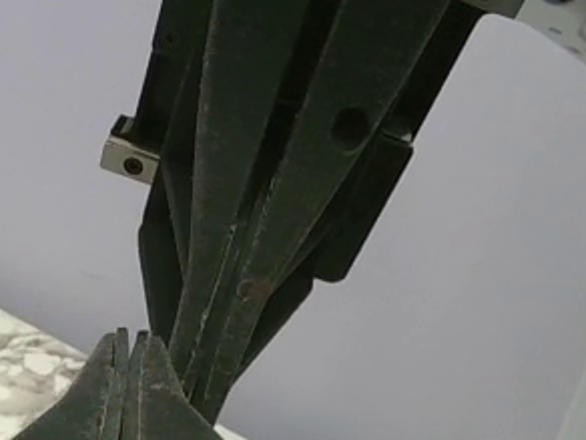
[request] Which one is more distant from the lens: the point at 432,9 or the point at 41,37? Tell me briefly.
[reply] The point at 41,37.
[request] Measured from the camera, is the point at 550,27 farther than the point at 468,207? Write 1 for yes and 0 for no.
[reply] 0
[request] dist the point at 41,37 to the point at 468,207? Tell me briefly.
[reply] About 52.7 centimeters, straight-line.
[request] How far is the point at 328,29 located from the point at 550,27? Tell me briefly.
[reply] They're about 20.7 centimeters apart.
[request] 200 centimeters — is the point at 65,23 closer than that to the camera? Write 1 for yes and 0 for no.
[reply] 1
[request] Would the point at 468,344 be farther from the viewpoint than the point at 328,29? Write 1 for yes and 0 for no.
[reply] 1
